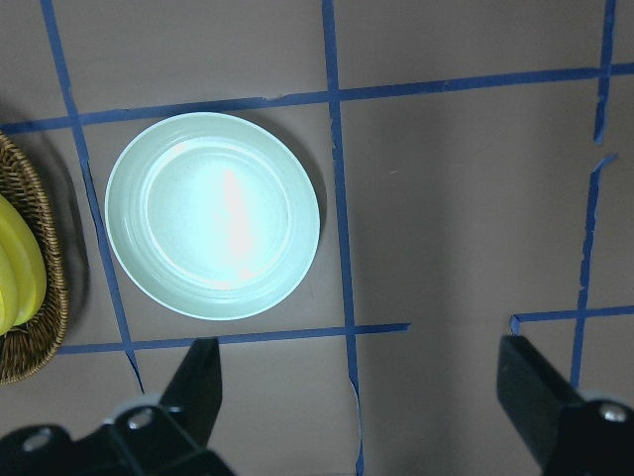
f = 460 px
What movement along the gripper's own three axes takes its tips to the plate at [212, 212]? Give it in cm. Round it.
Left by 13 cm; up by 0 cm; forward by 29 cm
